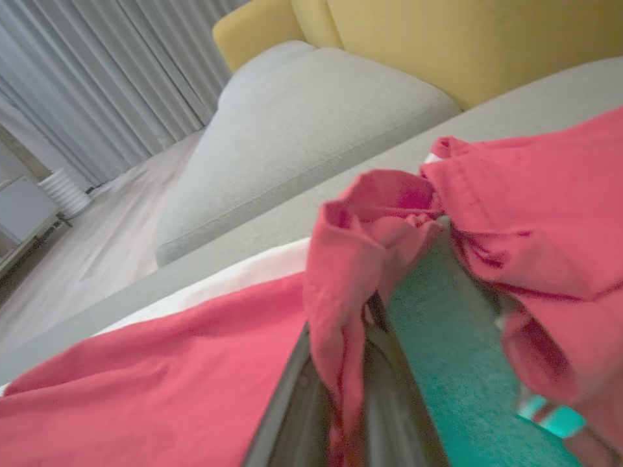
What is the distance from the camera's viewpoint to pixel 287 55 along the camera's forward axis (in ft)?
5.358

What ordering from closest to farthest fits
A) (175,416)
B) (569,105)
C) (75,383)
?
1. (175,416)
2. (75,383)
3. (569,105)

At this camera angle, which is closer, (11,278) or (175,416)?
(175,416)

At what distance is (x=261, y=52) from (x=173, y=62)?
121.9 cm

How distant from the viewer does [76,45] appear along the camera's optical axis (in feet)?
9.886

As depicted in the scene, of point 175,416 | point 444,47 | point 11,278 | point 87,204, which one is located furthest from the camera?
point 87,204

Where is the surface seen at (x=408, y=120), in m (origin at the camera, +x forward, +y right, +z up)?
(0.467, 0.142, 0.164)

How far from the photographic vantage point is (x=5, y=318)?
1.752m

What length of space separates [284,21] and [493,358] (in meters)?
2.652

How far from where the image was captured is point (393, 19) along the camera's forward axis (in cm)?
65.7

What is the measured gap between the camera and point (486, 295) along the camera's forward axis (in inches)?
5.46

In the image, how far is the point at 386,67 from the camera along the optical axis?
0.661m

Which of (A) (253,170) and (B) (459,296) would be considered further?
(A) (253,170)

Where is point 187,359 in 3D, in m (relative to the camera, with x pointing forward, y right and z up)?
(0.161, -0.061, -0.063)

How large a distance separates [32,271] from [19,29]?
7.136ft

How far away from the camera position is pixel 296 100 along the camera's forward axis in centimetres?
69.7

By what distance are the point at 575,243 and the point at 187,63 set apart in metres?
3.647

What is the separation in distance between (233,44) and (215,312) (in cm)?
268.8

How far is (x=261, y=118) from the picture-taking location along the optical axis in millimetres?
707

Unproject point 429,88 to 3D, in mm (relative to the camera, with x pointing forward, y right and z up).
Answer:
(506, 186, 229)

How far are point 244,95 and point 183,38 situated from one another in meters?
2.525

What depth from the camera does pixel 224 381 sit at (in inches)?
5.53
